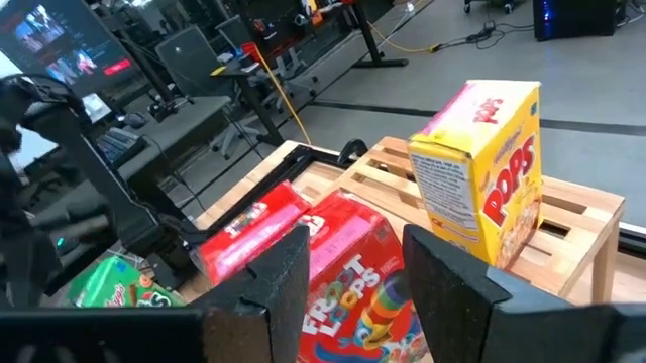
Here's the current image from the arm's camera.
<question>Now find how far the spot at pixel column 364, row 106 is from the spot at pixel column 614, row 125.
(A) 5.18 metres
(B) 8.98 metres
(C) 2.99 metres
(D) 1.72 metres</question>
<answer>D</answer>
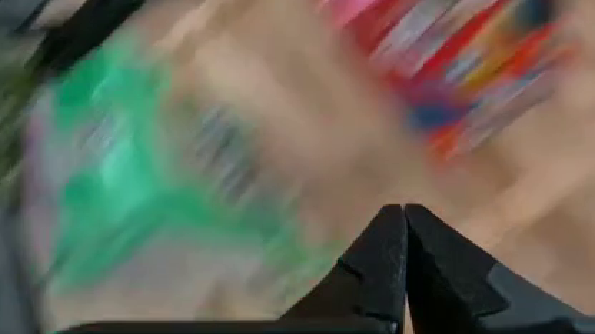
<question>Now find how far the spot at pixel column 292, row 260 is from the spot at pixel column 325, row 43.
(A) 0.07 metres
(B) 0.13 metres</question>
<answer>B</answer>
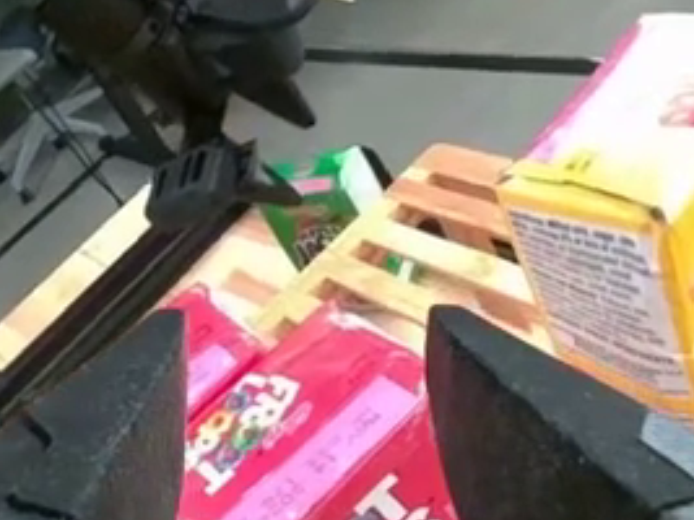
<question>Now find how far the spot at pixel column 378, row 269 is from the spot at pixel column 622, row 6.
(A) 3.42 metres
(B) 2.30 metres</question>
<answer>B</answer>
